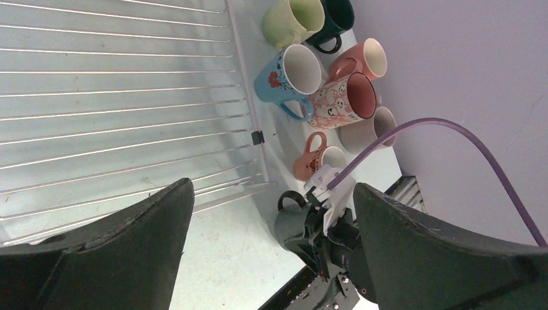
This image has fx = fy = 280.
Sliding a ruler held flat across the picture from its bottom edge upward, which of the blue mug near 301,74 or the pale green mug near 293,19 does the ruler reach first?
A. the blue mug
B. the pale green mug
A
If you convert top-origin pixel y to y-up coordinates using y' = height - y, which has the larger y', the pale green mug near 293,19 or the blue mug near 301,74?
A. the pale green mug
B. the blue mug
A
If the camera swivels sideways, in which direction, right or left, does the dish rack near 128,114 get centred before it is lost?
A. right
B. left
B
